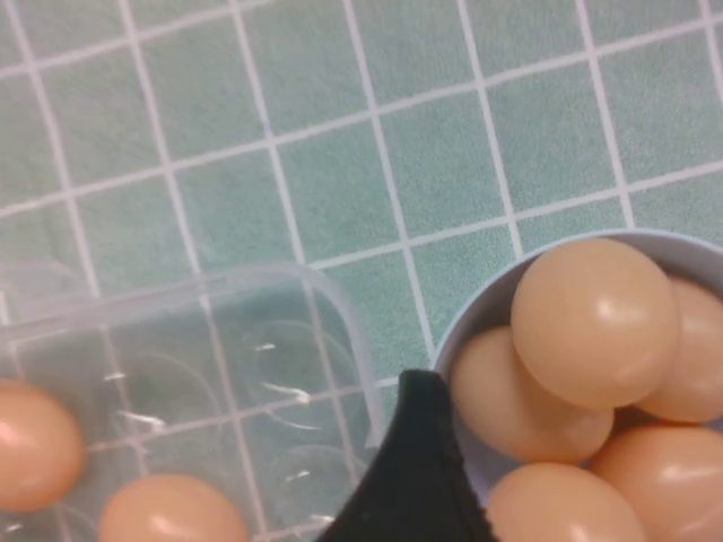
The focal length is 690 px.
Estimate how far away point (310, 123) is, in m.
0.244
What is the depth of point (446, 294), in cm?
24.0
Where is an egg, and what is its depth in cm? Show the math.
Location: (170, 515)
Opposite edges: (105, 507), (234, 507)
Span in the image = 234 - 105 = 129 px
Physical span ≈ 4.2 cm
Depth = focal length × physical span / span in the image = 690 × 4.2 / 129 = 22.5 cm
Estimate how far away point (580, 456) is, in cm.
19.7
